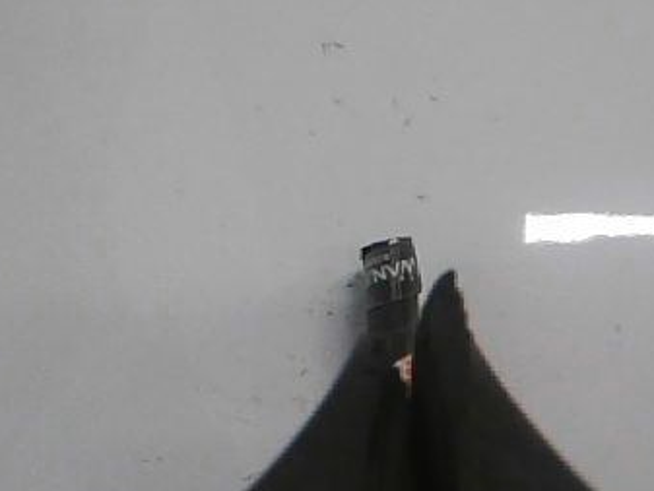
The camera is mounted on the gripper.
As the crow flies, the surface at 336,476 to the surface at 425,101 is 0.31 meters.
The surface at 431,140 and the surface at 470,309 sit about 0.07 meters from each other.
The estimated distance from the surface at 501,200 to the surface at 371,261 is 0.07 meters.
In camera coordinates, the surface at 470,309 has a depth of 0.38 meters.
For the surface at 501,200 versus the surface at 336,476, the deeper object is the surface at 501,200.
